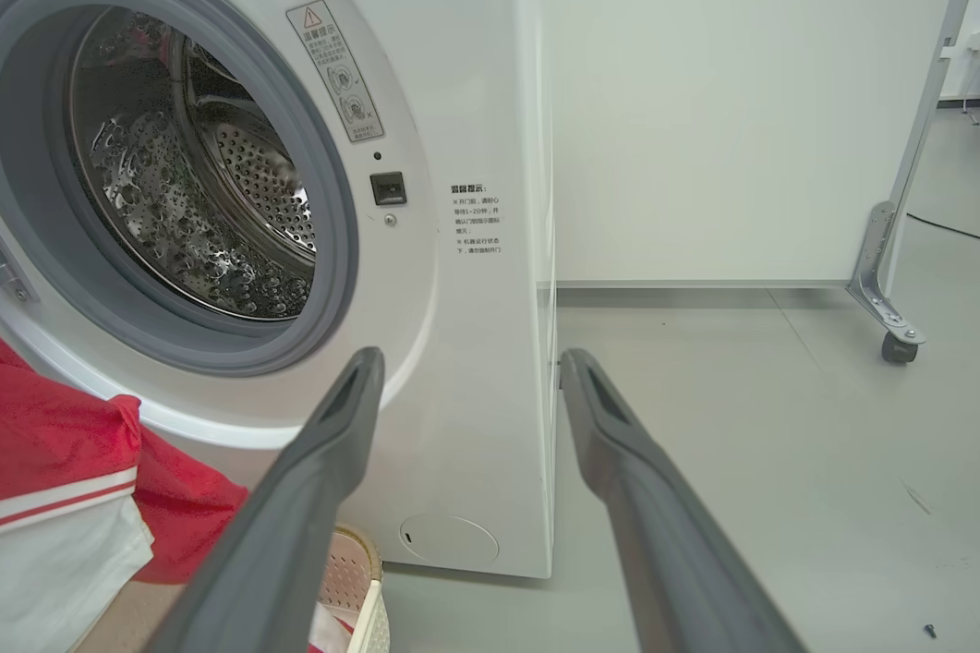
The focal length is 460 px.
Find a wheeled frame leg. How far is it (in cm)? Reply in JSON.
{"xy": [903, 340], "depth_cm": 67.5}
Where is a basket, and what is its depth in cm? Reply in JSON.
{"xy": [349, 594], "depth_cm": 43.6}
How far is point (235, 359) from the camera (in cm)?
39.9
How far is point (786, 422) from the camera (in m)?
0.64
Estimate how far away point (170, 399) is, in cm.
44.8
